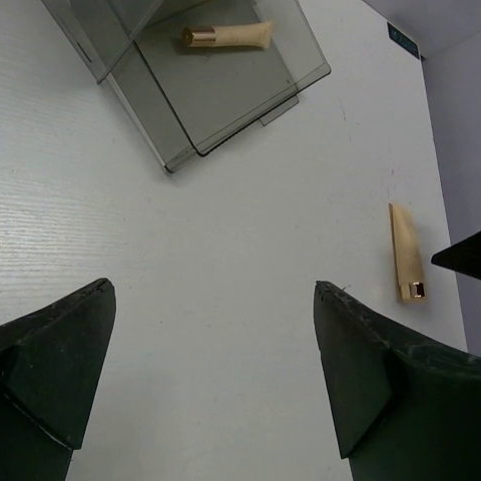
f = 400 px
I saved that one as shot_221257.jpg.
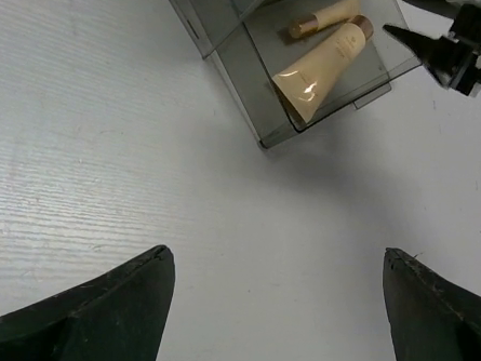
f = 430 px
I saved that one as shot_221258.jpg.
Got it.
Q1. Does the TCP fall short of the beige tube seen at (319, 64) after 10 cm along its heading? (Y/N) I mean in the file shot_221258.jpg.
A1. Y

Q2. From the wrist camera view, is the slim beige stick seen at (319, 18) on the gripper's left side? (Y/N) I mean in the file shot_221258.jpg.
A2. N

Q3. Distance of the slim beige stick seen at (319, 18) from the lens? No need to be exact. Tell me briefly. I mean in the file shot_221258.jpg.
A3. Depth: 43 cm.

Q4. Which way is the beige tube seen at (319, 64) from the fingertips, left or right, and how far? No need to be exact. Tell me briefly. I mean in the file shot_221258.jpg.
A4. Estimate: 3 cm to the right.

